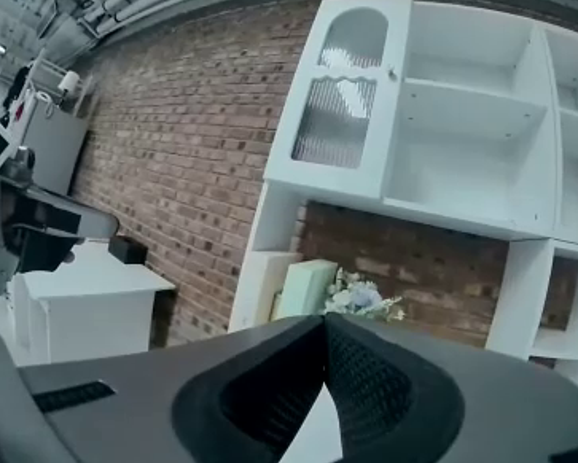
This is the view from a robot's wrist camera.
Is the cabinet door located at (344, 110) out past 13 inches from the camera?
yes

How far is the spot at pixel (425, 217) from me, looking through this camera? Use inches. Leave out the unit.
20.9

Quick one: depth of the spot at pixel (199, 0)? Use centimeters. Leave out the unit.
132.4

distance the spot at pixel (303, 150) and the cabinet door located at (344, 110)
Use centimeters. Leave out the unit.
14.5

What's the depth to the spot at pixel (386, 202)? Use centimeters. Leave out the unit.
49.4

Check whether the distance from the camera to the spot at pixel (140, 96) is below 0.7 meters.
no

